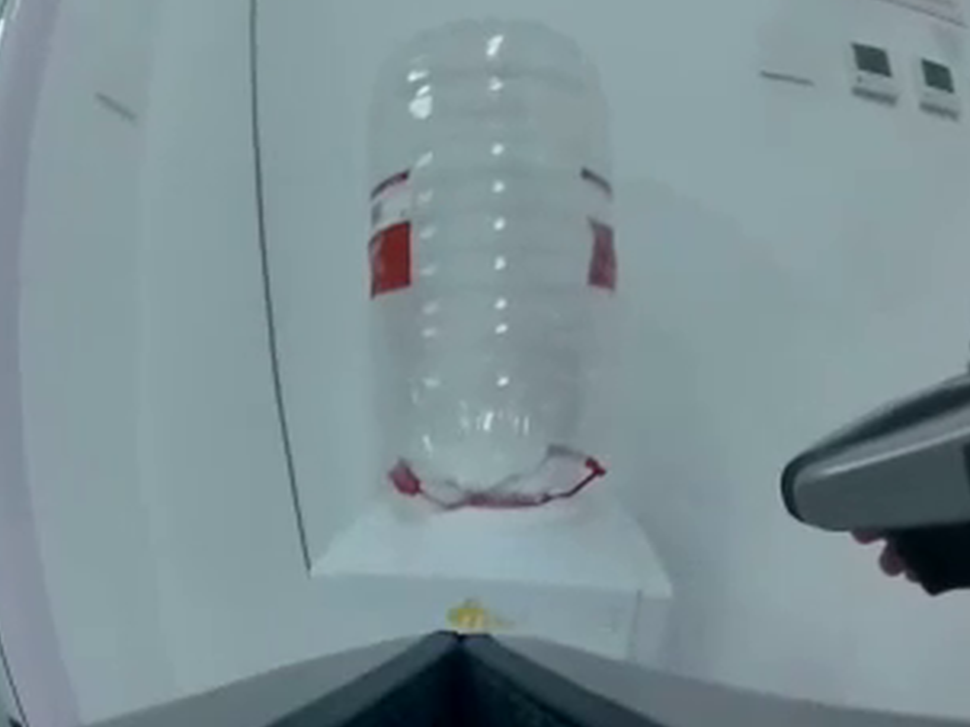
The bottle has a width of 0.21m.
